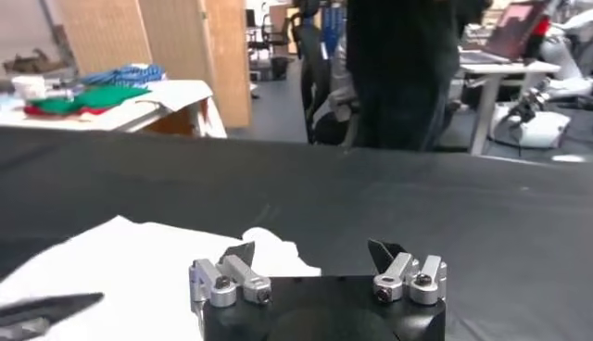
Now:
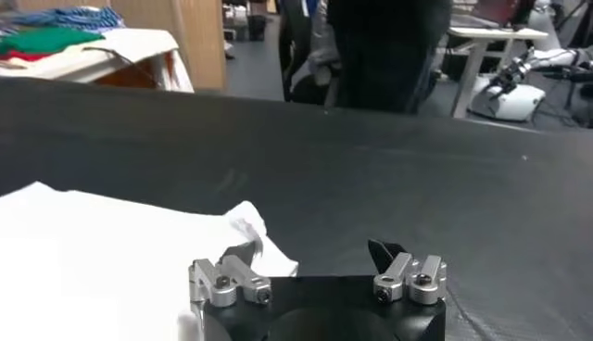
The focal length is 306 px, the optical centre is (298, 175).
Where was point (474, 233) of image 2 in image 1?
[476, 256]
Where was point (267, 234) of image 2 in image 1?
[299, 256]
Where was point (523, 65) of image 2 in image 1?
[540, 95]
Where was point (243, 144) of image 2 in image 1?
[276, 182]
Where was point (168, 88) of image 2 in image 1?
[203, 131]
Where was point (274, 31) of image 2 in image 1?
[296, 70]
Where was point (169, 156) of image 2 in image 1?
[215, 194]
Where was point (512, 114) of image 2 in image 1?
[536, 141]
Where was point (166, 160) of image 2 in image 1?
[213, 198]
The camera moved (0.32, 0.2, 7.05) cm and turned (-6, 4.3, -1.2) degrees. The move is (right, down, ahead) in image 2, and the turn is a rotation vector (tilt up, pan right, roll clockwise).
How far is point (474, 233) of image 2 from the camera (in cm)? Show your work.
Same point in image 1: (476, 256)
Lens distortion: small
Corrected for the turn = (476, 256) rotated by (6, -4.3, 1.2) degrees = (442, 223)
Parallax in x = 442 − 474 = -32 px
Pixels from centre = 442 − 298 = 144 px
Depth = (focal length × move right − pixels from centre × move ahead) / parallax = (306 × 0.32 − 144 × 7.05) / (-32) = (97.92 − 1015.2) / (-32) = -917.28 / (-32) = 28.7 cm
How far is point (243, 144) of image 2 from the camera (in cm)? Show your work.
Same point in image 1: (276, 182)
Lens distortion: small
Corrected for the turn = (276, 182) rotated by (6, -4.3, 1.2) degrees = (253, 149)
Parallax in x = 253 − 243 = 10 px
Pixels from centre = 253 − 298 = -45 px
Depth = (focal length × move right − pixels from centre × move ahead) / parallax = (306 × 0.32 − (-45) × 7.05) / 10 = (97.92 − (-317.25)) / 10 = 415.17 / 10 = 41.5 cm
